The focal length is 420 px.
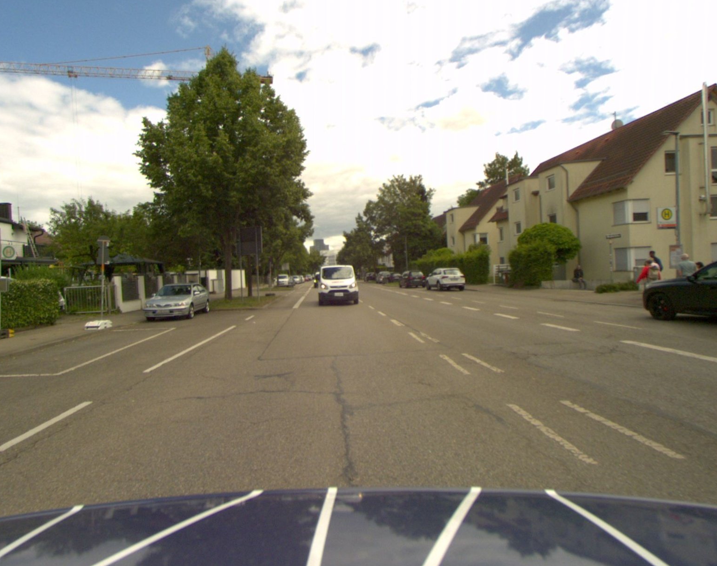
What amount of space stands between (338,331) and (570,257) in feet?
67.3

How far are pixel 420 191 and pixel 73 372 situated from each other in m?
58.3

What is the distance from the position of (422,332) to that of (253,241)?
14480 mm

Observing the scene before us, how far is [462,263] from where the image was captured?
38415 millimetres

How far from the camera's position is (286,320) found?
51.3ft

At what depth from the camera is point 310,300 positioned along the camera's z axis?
25833mm

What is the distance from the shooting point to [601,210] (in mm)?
27984

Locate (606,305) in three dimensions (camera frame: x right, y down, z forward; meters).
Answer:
(9.64, 0.84, 17.26)

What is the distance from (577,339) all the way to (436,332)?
3.33 meters

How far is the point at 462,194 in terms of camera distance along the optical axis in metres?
62.0

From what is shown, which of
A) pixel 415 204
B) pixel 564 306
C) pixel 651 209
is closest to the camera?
pixel 564 306

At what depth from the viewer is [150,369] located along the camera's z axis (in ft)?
25.6

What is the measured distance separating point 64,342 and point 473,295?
2110cm

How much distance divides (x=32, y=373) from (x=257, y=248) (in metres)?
16.1

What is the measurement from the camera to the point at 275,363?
8228 millimetres

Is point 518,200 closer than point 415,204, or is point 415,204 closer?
point 518,200

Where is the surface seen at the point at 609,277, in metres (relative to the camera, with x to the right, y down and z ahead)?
(15.59, -0.36, 27.59)

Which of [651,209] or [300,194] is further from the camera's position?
[651,209]

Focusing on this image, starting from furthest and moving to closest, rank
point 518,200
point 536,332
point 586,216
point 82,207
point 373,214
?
point 373,214 > point 518,200 > point 586,216 > point 82,207 > point 536,332

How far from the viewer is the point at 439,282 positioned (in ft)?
101

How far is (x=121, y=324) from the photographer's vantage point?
1497 centimetres

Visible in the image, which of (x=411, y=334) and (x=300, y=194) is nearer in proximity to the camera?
(x=411, y=334)

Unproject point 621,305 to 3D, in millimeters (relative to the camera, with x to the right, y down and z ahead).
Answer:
(9881, 823, 16708)
